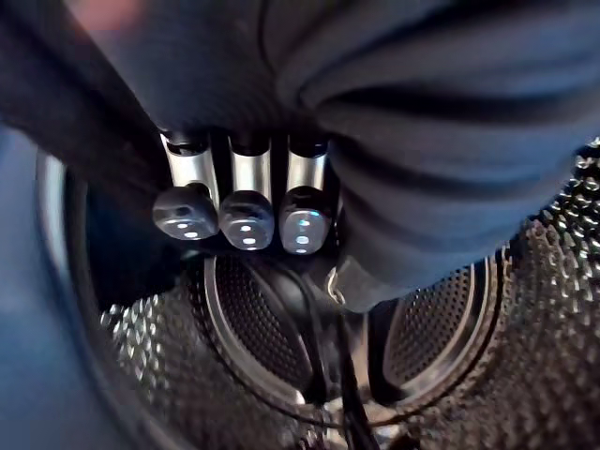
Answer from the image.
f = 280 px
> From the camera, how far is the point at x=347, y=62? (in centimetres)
Looks like 6.2 cm.
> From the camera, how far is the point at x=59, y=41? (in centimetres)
Looks like 7.1 cm.
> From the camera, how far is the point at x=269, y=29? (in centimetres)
Looks like 6.5 cm.
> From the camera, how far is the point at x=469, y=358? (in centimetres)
Looks like 47.1 cm.
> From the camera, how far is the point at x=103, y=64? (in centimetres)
Looks like 7.7 cm.
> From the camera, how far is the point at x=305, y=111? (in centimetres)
Looks like 8.7 cm.
